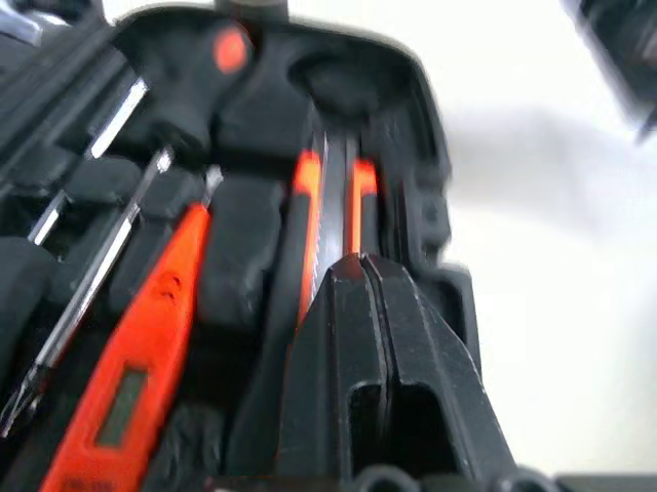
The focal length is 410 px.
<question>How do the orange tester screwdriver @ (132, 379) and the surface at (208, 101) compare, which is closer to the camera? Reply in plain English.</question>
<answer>Pretty sure it's the orange tester screwdriver @ (132, 379).</answer>
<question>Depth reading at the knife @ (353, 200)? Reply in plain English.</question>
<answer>It's about 127 mm away.</answer>
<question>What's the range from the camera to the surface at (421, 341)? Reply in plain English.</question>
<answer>62 mm, roughly.</answer>
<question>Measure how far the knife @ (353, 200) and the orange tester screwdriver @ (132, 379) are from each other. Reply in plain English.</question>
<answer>I get 78 mm.</answer>
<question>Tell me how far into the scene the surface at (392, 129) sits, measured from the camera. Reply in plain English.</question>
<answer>Close to 157 mm.</answer>
